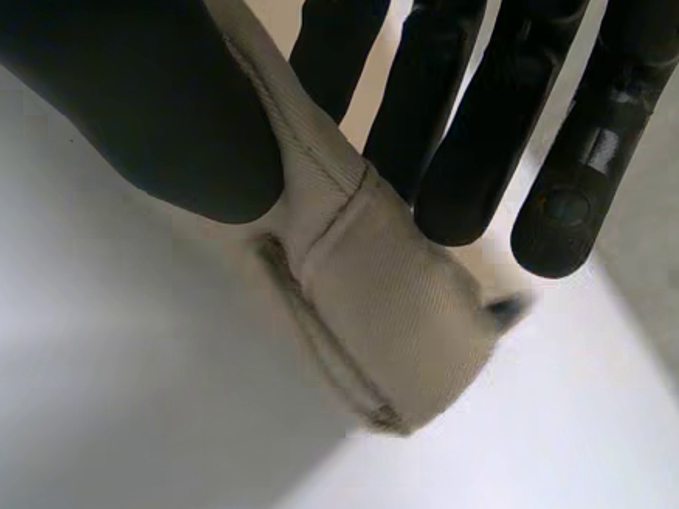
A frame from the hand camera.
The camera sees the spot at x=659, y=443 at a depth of 551 mm.
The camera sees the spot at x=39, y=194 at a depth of 358 mm.
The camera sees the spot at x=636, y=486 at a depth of 507 mm.
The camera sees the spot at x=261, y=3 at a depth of 522 mm.
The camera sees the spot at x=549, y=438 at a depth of 480 mm.
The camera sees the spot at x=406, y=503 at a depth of 394 mm.
